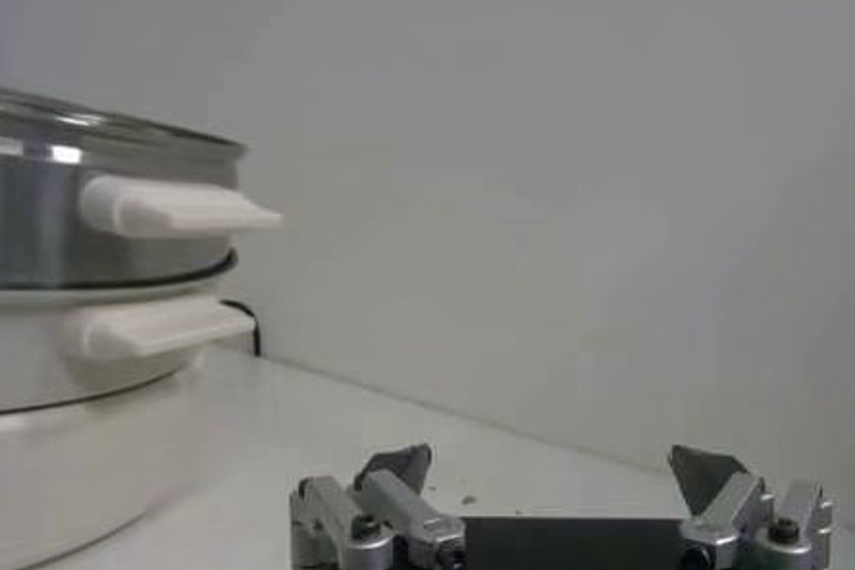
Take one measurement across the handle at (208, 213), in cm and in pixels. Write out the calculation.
Real span ≈ 9.0 cm
Endpoints: (79, 202), (279, 220)
Span in the image = sqrt((279 - 79)^2 + (220 - 202)^2) = 201 px
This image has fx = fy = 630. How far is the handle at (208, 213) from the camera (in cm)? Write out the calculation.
Distance = focal length * real span / span in the image = 630 * 9.0 / 201 = 28.2 cm
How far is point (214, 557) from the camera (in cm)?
34.7
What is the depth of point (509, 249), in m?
0.591
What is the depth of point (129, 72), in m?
0.645
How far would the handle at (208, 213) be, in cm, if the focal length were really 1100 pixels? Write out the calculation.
Distance = focal length * real span / span in the image = 1100 * 9.0 / 201 = 49.3 cm
